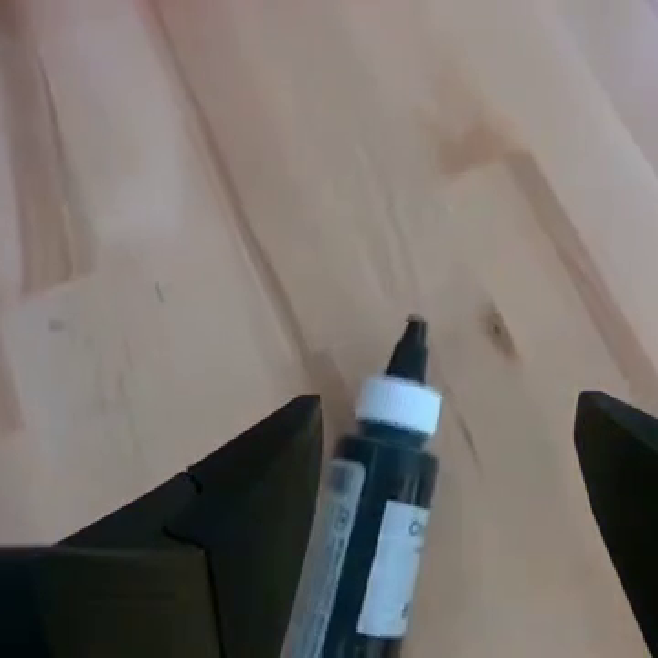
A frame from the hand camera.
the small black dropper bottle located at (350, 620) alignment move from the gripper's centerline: Left: 3 cm, down: 8 cm
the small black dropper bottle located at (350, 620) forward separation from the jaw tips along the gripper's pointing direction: 3 cm
